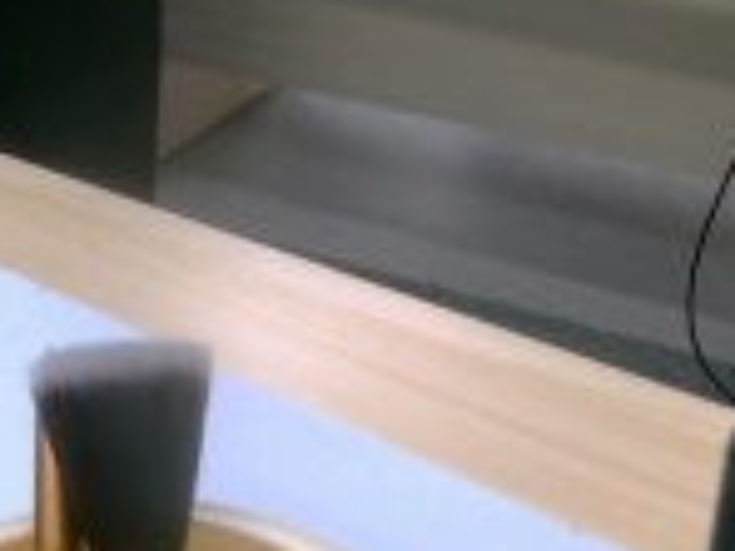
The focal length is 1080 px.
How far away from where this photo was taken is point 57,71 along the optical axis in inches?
46.23

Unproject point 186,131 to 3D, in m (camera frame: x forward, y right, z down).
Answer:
(2.013, -0.338, -0.267)

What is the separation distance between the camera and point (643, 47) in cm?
139.4

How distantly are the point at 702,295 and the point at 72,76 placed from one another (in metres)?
0.879

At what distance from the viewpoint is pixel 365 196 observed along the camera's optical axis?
1.884 meters

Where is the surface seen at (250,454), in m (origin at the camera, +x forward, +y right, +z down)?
(0.314, -0.034, 0.052)

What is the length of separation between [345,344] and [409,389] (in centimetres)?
3.3

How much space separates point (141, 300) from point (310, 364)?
0.076 metres

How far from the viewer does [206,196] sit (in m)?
1.875

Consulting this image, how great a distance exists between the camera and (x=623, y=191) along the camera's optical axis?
190.7 cm

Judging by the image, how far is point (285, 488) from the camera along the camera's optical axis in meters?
0.303

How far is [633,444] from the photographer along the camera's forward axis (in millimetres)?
361

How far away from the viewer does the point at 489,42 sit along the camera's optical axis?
1473 mm

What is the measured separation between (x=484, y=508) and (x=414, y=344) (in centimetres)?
10.7

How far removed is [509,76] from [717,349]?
0.453 meters

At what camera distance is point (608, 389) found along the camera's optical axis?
1.264 ft

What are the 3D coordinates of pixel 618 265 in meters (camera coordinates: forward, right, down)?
(1.721, 0.356, -0.009)

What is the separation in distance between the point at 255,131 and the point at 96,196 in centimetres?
162.1

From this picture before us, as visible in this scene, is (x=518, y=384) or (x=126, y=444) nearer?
(x=126, y=444)
